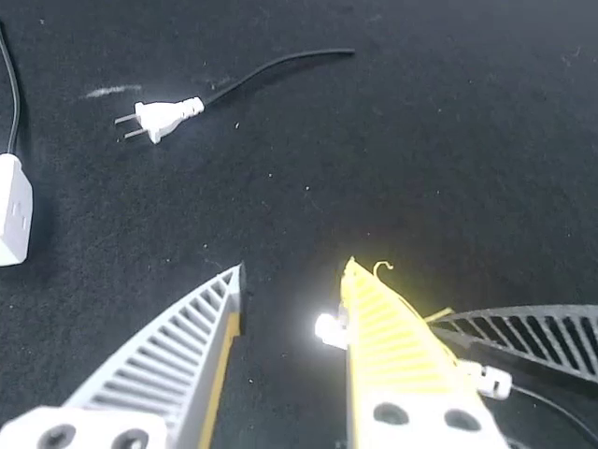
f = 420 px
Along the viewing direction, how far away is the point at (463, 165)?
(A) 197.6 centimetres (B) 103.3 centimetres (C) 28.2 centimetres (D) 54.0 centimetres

(C) 28.2 centimetres

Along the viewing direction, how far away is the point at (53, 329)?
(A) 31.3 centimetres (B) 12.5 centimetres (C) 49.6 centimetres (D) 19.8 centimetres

(D) 19.8 centimetres

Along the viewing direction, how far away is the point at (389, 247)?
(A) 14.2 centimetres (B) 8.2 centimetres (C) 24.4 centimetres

(C) 24.4 centimetres

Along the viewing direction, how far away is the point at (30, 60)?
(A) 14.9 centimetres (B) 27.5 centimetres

(B) 27.5 centimetres

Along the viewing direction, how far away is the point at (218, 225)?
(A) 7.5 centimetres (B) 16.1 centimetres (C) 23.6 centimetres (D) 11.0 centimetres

(C) 23.6 centimetres

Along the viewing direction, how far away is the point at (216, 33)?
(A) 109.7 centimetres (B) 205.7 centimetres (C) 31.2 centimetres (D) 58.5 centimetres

(C) 31.2 centimetres

